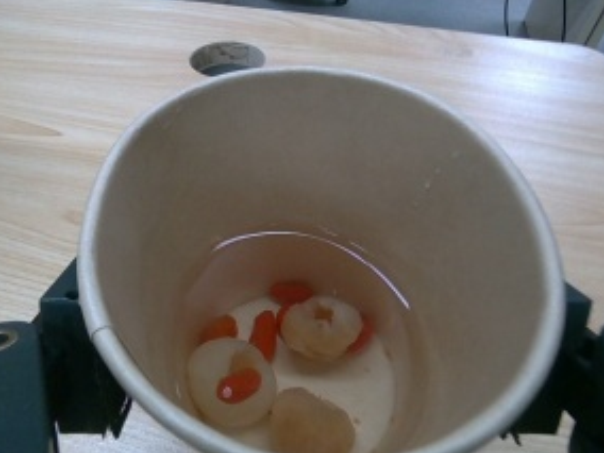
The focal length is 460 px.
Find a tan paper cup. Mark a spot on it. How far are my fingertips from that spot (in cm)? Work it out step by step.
Where the fingertips would meet: pixel (288, 244), depth ≈ 11.2 cm
Tan paper cup: pixel (317, 158), depth ≈ 11.3 cm
Ahead = object depth − fingertip depth = 11.3 − 11.2 = 0.1 cm
Right of the fingertips ≈ 0.7 cm
Down from the fingertips ≈ -2.1 cm
Straight-line distance = √(ahead² + right² + down²) = √(0.1² + 0.7² + (-2.1)²) = 2.2 cm
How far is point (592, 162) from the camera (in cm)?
23.3
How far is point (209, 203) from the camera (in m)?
0.114
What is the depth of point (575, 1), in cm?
116.0
